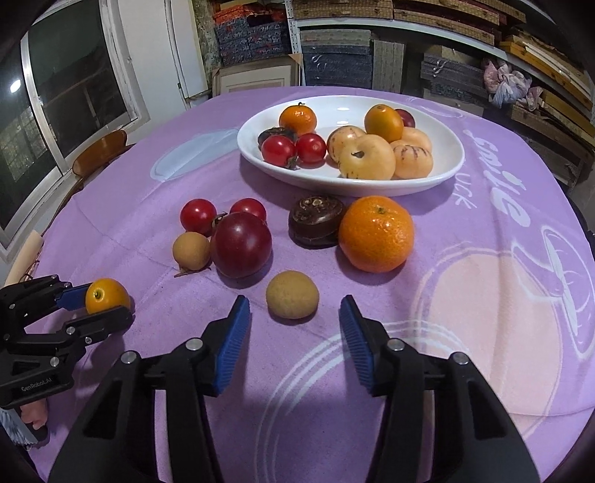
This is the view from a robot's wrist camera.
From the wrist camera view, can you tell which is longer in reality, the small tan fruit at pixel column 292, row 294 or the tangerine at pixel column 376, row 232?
The tangerine

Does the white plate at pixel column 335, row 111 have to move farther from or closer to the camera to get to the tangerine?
Closer

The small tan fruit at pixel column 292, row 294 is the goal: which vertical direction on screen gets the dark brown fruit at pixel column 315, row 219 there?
Down

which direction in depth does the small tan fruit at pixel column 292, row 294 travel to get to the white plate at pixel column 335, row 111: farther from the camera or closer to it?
Farther

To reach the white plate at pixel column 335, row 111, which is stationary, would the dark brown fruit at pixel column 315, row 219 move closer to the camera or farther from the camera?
Farther

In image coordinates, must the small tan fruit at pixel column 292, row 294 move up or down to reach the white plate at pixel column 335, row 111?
Up

